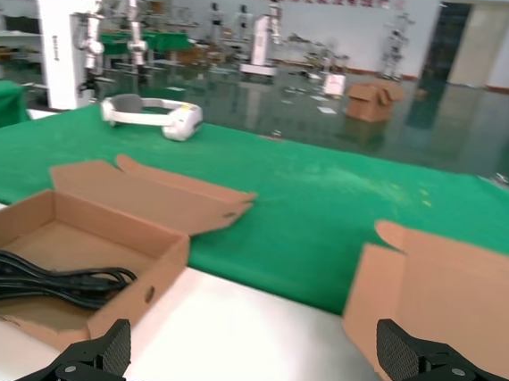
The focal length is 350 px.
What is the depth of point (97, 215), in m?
0.496
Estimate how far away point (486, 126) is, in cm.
386.3
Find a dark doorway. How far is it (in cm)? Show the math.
Pixel: (450, 39)
Edge pixels: (433, 37), (460, 44)
Apparent span = √((460 − 433)² + (44 − 37)²) = 28 px
Actual span ≈ 39.2 cm
Depth = focal length × actual span ÷ apparent span = 350 × 39.2 ÷ 28 = 490.0 cm
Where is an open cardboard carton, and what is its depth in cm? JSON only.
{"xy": [373, 100], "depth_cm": 335.2}
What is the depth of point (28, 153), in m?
0.714
